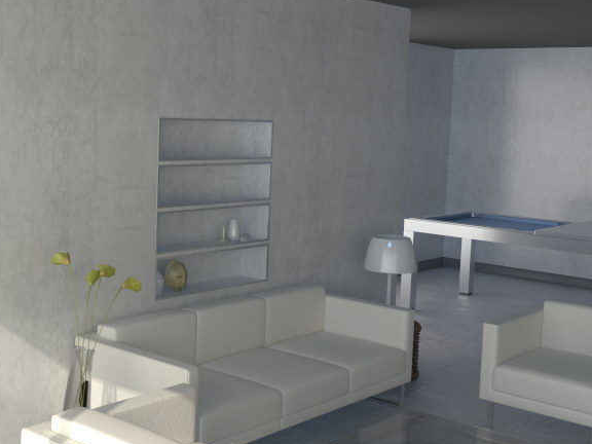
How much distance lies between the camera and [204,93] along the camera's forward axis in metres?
5.03

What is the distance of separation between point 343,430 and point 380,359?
45 cm

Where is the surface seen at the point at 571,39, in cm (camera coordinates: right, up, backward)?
(259, 172, -862)

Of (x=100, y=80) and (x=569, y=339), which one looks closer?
(x=100, y=80)

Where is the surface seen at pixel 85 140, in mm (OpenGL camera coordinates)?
(-1032, 401, -4434)

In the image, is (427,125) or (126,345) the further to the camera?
(427,125)

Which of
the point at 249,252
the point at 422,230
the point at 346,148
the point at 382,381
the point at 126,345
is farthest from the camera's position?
the point at 422,230

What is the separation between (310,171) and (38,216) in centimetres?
209

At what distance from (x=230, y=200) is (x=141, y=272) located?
812 mm

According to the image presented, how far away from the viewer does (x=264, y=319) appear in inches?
208

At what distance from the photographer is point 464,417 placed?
5357mm

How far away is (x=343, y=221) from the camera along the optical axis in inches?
245

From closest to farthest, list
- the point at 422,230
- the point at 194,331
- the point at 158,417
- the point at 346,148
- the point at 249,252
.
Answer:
the point at 158,417 < the point at 194,331 < the point at 249,252 < the point at 346,148 < the point at 422,230

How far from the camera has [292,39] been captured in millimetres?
5579

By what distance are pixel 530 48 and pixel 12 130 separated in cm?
701

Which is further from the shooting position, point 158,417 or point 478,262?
point 478,262

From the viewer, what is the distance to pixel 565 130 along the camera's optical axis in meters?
9.64

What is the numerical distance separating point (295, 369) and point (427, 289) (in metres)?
4.61

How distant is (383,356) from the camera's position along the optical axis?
5.22 m

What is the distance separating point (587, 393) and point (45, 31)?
3.27 metres

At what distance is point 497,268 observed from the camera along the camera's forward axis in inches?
403

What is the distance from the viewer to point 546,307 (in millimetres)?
5554

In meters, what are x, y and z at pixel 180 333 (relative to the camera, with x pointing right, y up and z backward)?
(-0.60, -0.58, -4.75)
